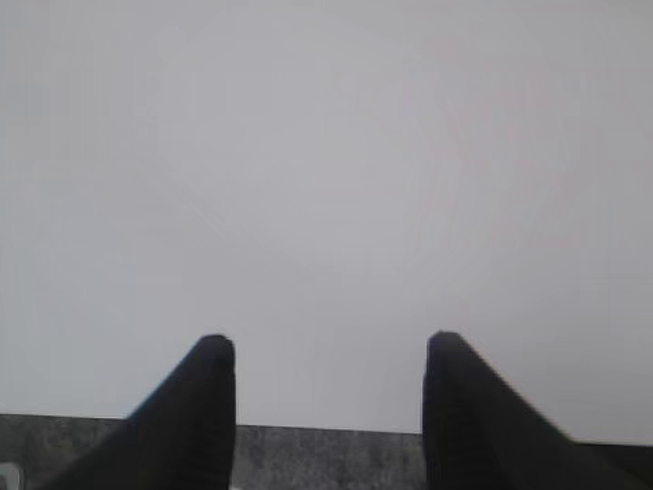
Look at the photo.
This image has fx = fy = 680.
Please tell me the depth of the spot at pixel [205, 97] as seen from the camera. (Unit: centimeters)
Around 35.3 centimeters.
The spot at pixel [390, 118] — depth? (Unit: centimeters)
Around 33.7 centimeters.
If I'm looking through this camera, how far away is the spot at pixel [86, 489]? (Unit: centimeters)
Around 7.3 centimeters.
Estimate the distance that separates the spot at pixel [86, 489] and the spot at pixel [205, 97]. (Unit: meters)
Around 0.301 meters.
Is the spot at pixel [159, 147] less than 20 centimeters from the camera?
Nope.
